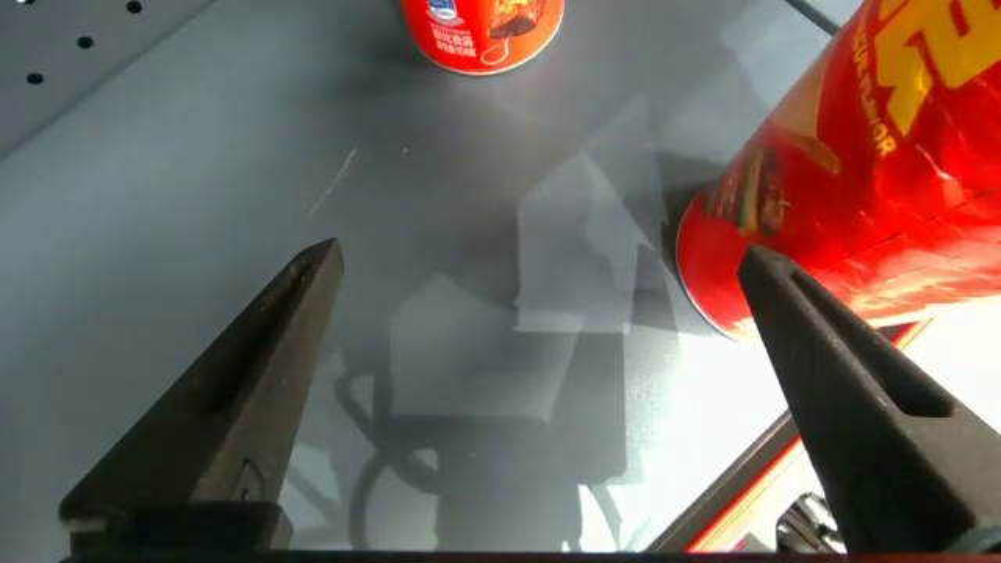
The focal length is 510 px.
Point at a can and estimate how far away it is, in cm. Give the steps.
Position in the image: (477, 36)
Edge pixels: (413, 37), (552, 37)
Apparent size = 552 - 413 = 139 px
Actual size ≈ 5.3 cm
Depth = focal length * actual size / apparent size = 510 * 5.3 / 139 = 19.4 cm
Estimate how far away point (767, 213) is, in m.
0.121
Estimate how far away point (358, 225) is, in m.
0.180
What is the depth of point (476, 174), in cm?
18.3
